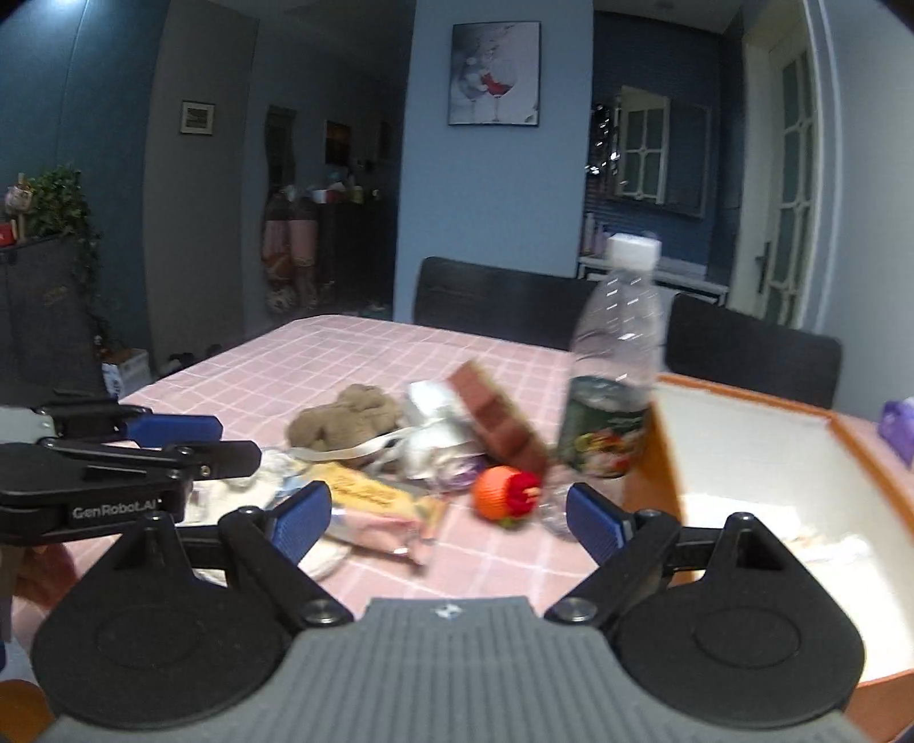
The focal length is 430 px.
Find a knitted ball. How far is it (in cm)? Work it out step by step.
Position in the image: (506, 495)
Edge pixels: (471, 485), (536, 505)
Apparent span = √((536 − 471)² + (505 − 485)²) = 68 px
Real span ≈ 5.1 cm
Depth = focal length × real span ÷ apparent span = 430 × 5.1 ÷ 68 = 32.2 cm
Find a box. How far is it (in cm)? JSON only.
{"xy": [760, 458], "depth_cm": 31.7}
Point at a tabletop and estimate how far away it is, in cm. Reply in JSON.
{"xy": [355, 355], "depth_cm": 64.6}
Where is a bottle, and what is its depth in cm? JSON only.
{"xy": [614, 366], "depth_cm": 25.1}
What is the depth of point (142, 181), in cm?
163.9
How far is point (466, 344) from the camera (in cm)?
72.3
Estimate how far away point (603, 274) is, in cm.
192.4
